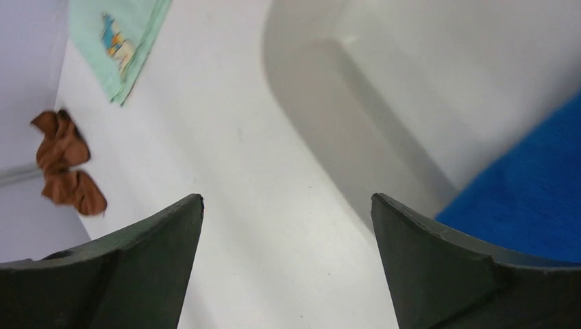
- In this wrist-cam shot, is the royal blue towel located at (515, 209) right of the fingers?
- Yes
